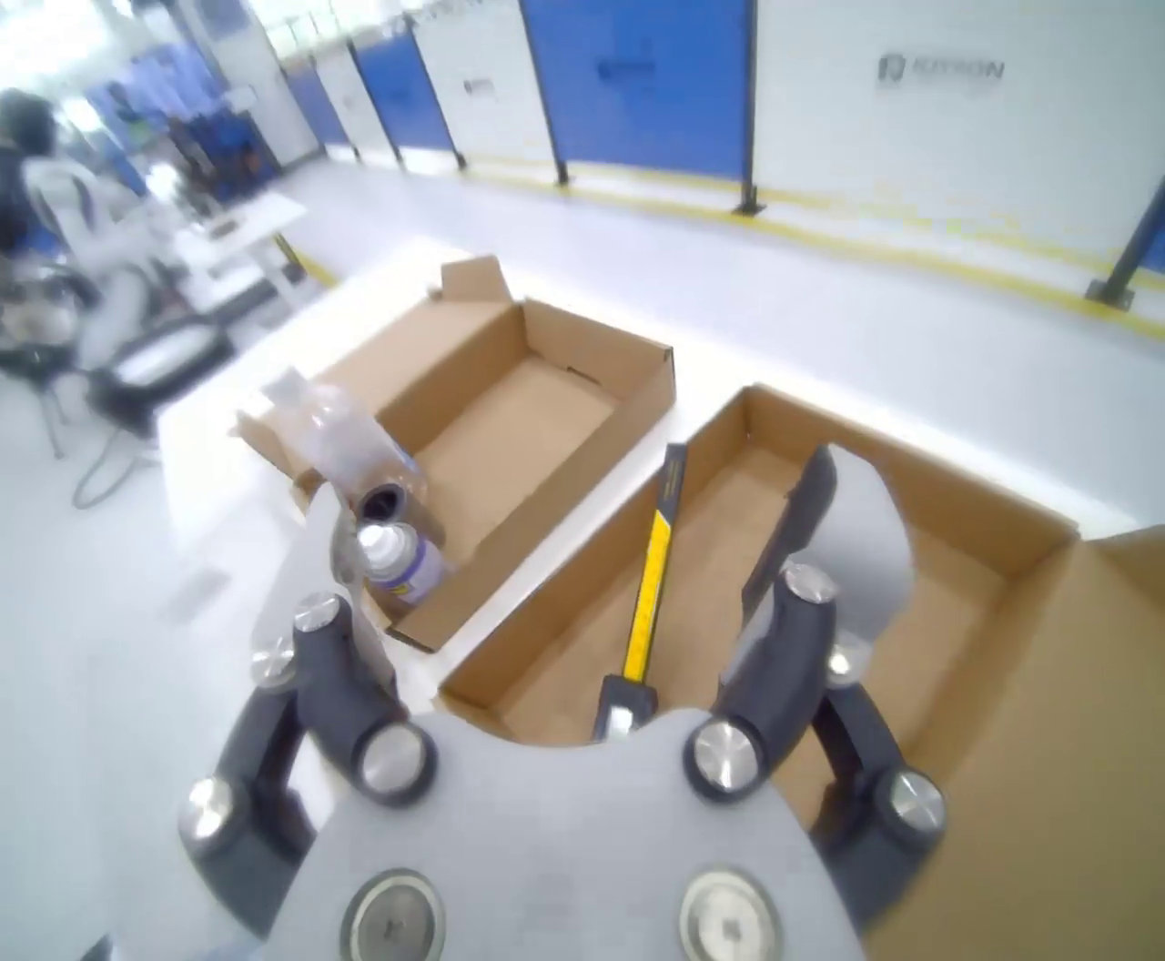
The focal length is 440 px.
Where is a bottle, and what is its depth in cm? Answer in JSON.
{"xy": [321, 421], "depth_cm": 33.7}
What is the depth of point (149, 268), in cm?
205.8
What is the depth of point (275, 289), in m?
2.816
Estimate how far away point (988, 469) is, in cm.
31.2
